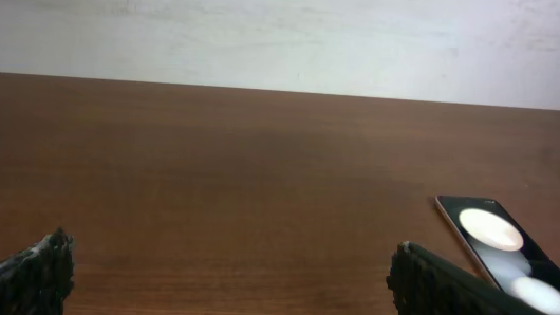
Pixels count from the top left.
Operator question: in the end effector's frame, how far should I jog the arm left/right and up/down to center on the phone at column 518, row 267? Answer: The gripper should go 10.1 in to the right and 6.8 in down.
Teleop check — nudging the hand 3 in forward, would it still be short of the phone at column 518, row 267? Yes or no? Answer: Yes.
